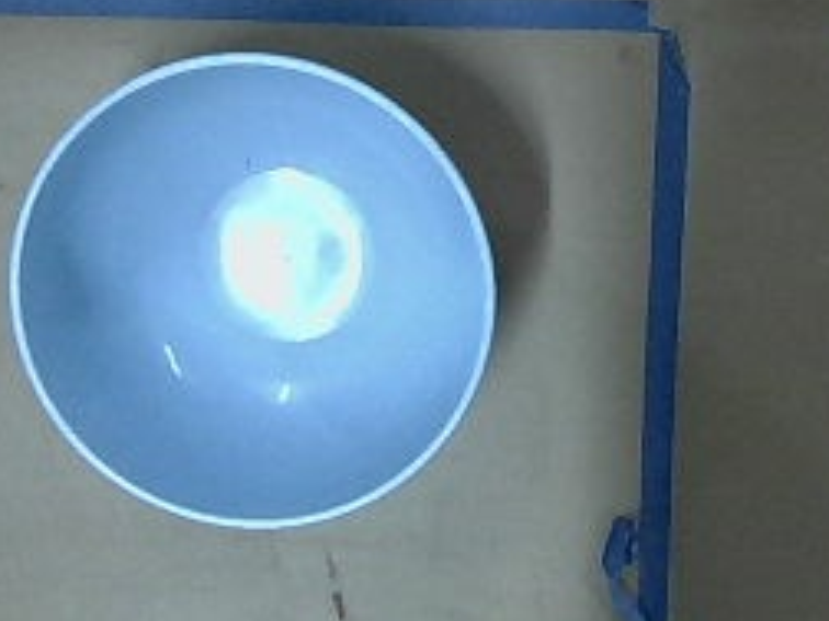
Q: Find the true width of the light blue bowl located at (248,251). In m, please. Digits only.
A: 0.137
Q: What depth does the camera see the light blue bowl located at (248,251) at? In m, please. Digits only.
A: 0.478
